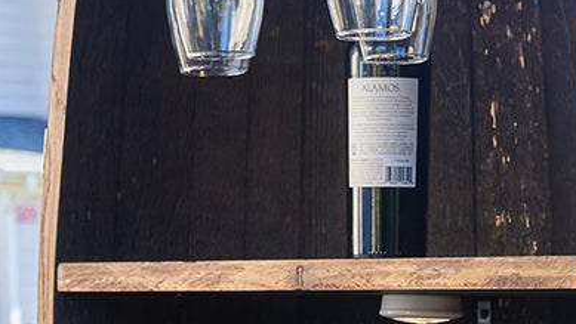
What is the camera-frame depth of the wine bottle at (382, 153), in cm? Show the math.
Opposite edges: (386, 65), (386, 257)
True size across the view ≈ 22.0 cm
Size in pixels = 257 − 65 = 192 px
Focal length ≈ 1690 px
Distance = focal length × true size / size in pixels = 1690 × 22.0 / 192 = 193.6 cm
